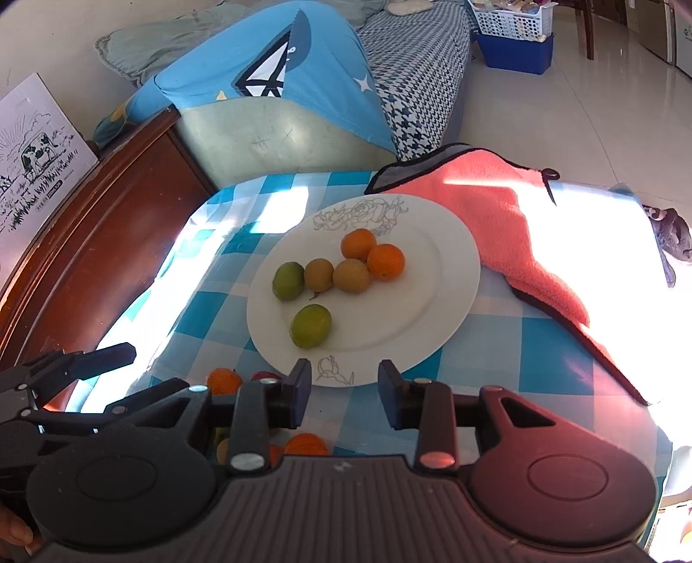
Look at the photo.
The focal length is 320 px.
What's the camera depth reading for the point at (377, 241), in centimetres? ~29.6 cm.
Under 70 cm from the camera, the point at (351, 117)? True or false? True.
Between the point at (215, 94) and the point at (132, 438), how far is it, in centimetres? ~43.6 cm.
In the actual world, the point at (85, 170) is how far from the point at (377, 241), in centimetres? ~42.6 cm.
